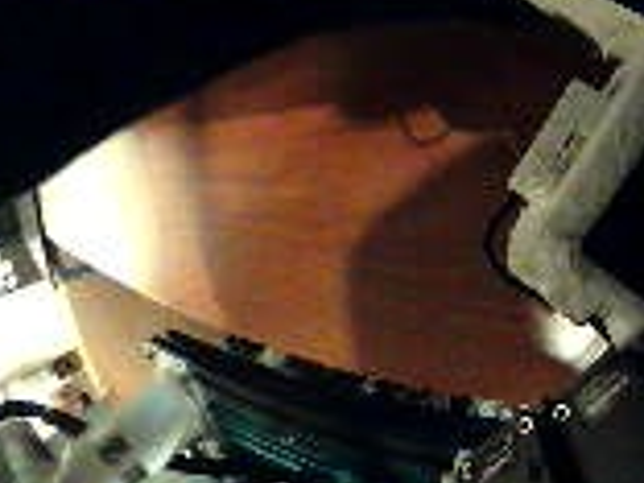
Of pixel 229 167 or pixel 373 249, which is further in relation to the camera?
pixel 229 167

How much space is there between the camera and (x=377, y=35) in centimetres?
10.8

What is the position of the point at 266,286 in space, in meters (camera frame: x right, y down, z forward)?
(-0.032, 0.025, 0.183)

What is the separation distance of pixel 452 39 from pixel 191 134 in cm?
15.9

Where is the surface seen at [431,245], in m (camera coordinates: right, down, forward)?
(0.042, 0.002, 0.118)

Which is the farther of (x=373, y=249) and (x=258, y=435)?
(x=258, y=435)

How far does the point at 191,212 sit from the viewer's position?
0.684 feet

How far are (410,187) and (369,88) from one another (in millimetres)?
43

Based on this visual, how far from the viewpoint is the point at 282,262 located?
17.0cm

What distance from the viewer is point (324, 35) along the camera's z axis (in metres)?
0.122

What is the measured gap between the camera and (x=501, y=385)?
116 mm

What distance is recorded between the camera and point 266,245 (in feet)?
0.569

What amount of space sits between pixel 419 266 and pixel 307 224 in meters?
0.057

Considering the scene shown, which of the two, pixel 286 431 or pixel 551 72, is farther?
pixel 286 431

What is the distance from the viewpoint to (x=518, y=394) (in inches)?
4.42

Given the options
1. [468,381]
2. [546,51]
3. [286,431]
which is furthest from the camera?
[286,431]

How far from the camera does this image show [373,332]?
14.8 cm

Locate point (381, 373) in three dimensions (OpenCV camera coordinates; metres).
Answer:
(0.027, 0.068, 0.153)

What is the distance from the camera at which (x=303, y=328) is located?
0.575 ft

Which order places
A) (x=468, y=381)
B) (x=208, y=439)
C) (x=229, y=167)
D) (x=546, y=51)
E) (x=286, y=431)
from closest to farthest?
(x=546, y=51) < (x=468, y=381) < (x=229, y=167) < (x=286, y=431) < (x=208, y=439)

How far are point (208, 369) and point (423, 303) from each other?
1.160 feet

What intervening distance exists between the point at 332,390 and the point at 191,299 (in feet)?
0.576

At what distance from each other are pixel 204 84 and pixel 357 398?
0.297 metres
